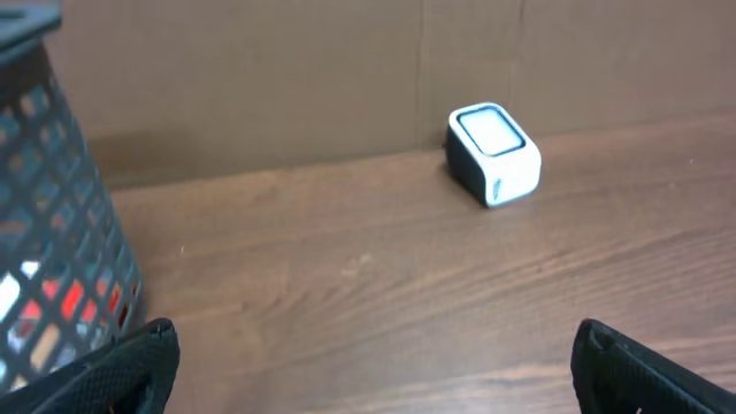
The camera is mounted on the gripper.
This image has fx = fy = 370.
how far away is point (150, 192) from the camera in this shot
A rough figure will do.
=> Roughly 57 centimetres.
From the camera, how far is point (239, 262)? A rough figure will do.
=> Somewhere near 45 centimetres.
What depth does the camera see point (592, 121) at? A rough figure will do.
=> Approximately 64 centimetres.
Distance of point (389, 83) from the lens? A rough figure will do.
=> I'd estimate 55 centimetres.
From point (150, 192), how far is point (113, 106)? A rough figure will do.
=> Somewhere around 13 centimetres.
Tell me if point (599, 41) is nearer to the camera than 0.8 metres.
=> Yes
